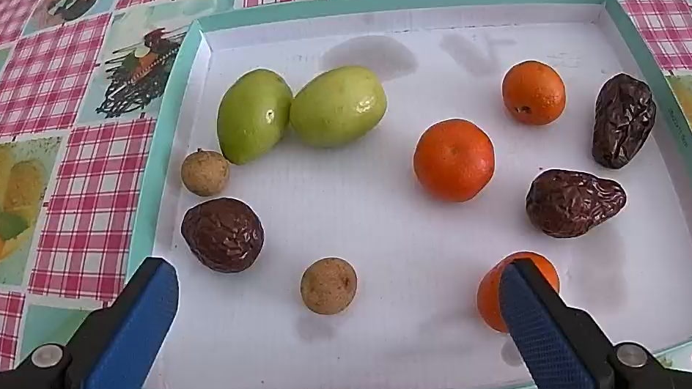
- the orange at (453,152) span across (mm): 38
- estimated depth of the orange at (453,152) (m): 0.199
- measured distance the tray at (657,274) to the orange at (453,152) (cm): 12.9
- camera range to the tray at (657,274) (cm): 18.0
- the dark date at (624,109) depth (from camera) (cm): 20.6
